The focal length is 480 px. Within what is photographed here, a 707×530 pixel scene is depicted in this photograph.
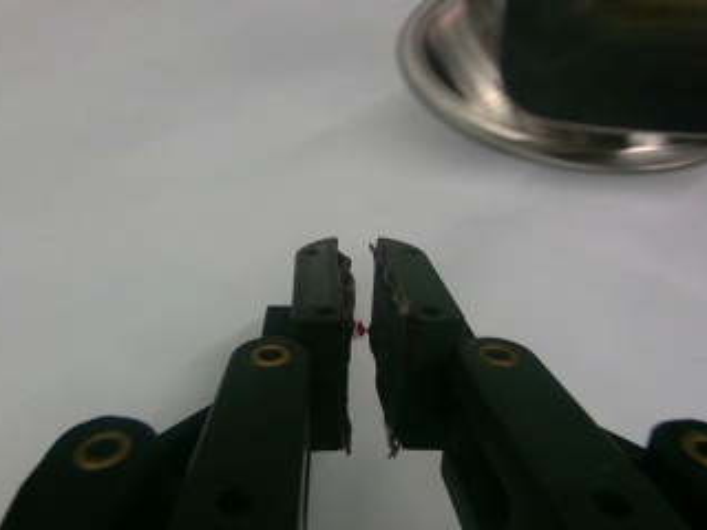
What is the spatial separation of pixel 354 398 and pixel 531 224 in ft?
0.284

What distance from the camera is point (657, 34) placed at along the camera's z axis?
0.448 ft

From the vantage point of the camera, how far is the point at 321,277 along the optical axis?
0.090 metres

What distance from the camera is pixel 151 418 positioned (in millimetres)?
128

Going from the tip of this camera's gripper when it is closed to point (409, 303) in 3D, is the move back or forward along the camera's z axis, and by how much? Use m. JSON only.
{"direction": "back", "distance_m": 0.031}

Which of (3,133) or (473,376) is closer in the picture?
(473,376)

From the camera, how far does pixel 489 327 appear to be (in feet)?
0.474

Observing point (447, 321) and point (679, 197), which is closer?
point (447, 321)

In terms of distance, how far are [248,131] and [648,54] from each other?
0.445ft

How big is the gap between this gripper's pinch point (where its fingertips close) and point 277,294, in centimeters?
4.7

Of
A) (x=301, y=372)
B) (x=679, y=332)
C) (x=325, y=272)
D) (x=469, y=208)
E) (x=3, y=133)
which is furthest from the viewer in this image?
(x=3, y=133)

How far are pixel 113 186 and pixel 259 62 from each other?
91 mm

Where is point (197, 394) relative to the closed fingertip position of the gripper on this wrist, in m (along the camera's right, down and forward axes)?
(-0.044, 0.035, 0.020)

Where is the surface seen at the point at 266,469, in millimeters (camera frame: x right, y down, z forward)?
(-10, 22, 52)

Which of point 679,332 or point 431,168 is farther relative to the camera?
point 431,168

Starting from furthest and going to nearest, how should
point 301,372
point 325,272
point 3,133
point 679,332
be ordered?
point 3,133, point 679,332, point 325,272, point 301,372

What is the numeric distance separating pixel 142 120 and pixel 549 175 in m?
0.164

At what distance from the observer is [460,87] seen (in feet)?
0.684

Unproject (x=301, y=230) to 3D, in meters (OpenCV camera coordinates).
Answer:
(-0.018, -0.012, 0.165)

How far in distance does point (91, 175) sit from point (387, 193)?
0.378 ft

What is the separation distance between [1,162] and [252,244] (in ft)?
0.386

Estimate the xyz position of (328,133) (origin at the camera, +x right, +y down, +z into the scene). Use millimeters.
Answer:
(-11, -53, 193)

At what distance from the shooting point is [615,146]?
7.11 inches

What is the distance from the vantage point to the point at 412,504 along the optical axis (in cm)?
11.7

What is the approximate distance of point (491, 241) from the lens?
0.163 meters

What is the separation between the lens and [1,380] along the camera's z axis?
0.133 metres

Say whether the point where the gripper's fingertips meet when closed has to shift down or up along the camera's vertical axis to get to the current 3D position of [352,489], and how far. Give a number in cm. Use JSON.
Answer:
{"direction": "down", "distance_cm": 5.4}
